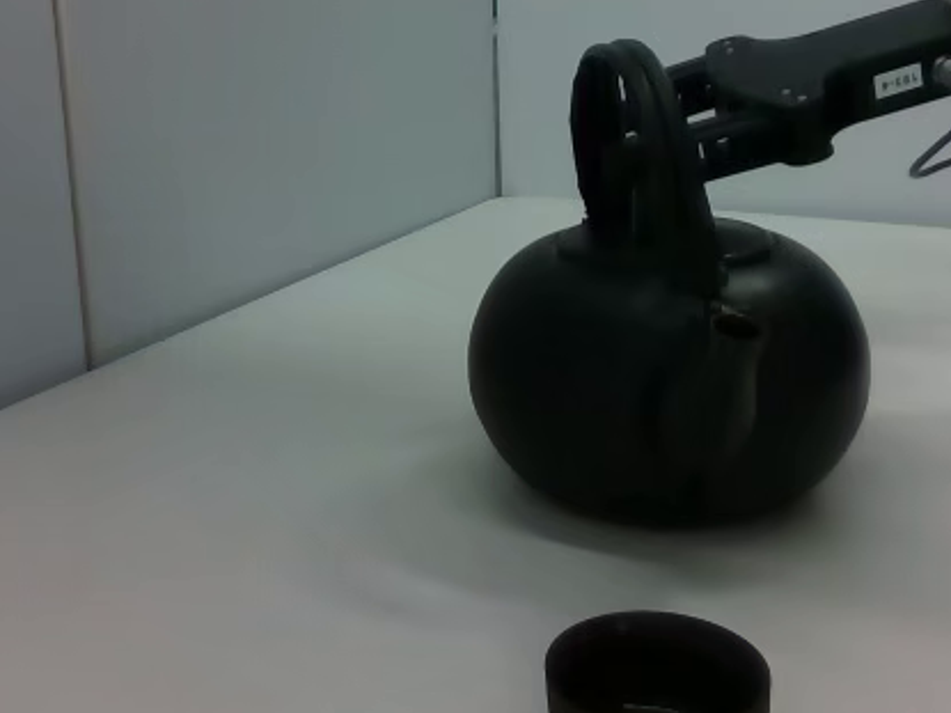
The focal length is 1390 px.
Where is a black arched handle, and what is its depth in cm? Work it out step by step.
Pixel: (638, 161)
Endpoints: (609, 45), (660, 264)
Apparent span = sqrt((660 - 609)^2 + (264 - 45)^2) = 225 px
True span: about 7.4 cm
Distance from the camera = focal length * true span / apparent span = 1390 * 7.4 / 225 = 45.7 cm
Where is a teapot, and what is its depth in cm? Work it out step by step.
Pixel: (667, 358)
Endpoints: (492, 441), (753, 225)
Apparent span = sqrt((753 - 492)^2 + (441 - 225)^2) = 339 px
True span: about 11.4 cm
Distance from the camera = focal length * true span / apparent span = 1390 * 11.4 / 339 = 46.7 cm
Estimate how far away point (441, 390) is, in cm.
59.8
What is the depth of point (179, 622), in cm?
41.6
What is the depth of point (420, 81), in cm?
86.5
